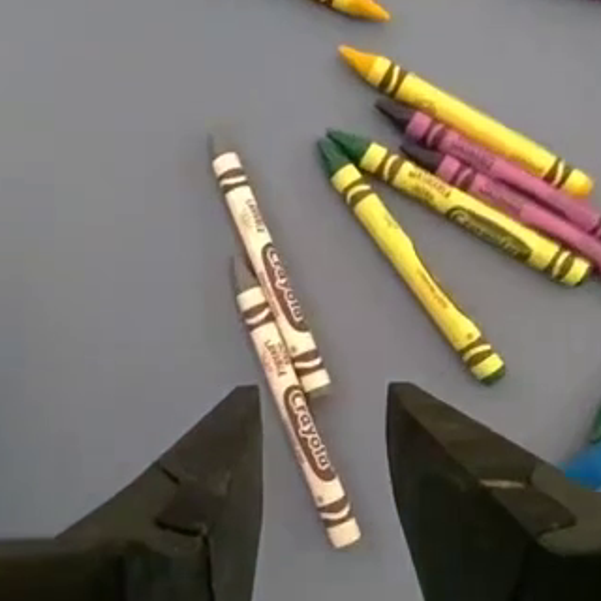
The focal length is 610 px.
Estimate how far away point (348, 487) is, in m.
0.179
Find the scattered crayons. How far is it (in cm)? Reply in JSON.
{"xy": [417, 263], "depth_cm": 18.4}
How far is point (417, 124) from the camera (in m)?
0.192
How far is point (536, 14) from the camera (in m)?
0.208
